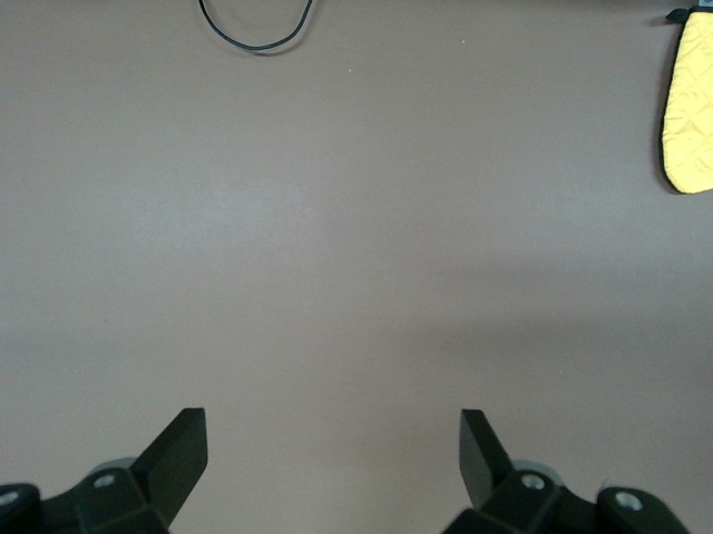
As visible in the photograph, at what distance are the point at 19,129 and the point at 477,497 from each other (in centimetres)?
73.8

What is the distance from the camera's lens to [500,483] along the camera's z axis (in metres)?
0.110

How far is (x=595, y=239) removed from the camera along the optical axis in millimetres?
591

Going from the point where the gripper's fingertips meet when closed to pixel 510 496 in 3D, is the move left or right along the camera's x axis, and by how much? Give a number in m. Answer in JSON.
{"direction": "right", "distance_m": 0.045}

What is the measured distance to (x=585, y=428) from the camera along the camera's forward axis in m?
0.610

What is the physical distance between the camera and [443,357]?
0.605 metres

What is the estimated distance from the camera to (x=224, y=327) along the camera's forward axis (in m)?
0.608

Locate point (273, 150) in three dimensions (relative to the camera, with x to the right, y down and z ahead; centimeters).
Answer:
(-11.8, -16.6, 59.0)

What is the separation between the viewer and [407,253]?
59.6 cm

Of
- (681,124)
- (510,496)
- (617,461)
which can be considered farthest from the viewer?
(617,461)

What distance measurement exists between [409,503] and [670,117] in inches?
25.20

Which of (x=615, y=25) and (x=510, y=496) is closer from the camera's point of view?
(x=510, y=496)

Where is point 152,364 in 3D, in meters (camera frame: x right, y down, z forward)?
(-0.297, 0.132, 0.613)

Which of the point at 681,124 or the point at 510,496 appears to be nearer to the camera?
the point at 510,496

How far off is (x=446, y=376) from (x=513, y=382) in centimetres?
9.5

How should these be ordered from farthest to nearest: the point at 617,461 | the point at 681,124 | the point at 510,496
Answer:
the point at 617,461 > the point at 681,124 > the point at 510,496

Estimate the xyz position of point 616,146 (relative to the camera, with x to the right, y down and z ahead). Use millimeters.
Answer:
(349, -171, 582)

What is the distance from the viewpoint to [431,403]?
61.0 centimetres

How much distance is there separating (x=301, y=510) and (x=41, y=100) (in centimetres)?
68.4

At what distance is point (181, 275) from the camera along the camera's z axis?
60.4 centimetres

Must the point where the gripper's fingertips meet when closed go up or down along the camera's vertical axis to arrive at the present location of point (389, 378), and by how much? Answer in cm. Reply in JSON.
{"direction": "down", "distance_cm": 8.9}

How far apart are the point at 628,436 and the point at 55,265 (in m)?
0.850

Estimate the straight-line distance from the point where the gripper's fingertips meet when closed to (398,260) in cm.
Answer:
44.4

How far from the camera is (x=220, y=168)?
0.593 meters

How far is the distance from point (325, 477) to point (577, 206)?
52.2 centimetres

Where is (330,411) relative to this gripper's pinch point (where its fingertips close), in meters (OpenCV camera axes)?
(-0.032, 0.136, 0.449)
